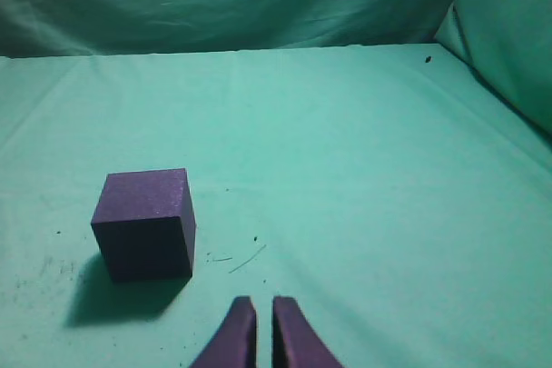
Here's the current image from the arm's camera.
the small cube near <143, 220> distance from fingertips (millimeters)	172
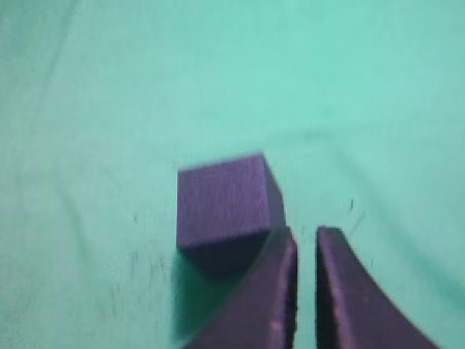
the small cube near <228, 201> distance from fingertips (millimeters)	189
